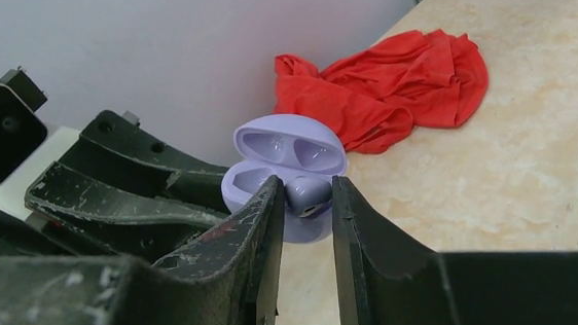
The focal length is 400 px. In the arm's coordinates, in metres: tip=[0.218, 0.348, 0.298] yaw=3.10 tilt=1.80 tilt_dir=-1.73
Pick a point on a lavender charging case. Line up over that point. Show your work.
Lavender charging case: pixel (290, 147)
Where the gripper would land: (311, 185)
Gap right in the image ≈ -0.006 m
Gap up in the image ≈ 0.016 m
Image right, in the arm's axes = (cos(yaw), sin(yaw)) = (cos(3.10), sin(3.10)) = (-0.999, 0.042)
Image up, in the arm's axes = (-sin(yaw), cos(yaw)) = (-0.042, -0.999)
Move = gap right × image right + gap up × image up = -0.006 × (-0.999, 0.042) + 0.016 × (-0.042, -0.999) = (0.005, -0.016) m
New position = tip + move = (0.218, 0.348) + (0.005, -0.016) = (0.223, 0.332) m
Distance to move = √(0.005² + (-0.016)²) = 0.017 m
Lined up before the move (within 0.02 m)? 0.017 < 0.02, so yes
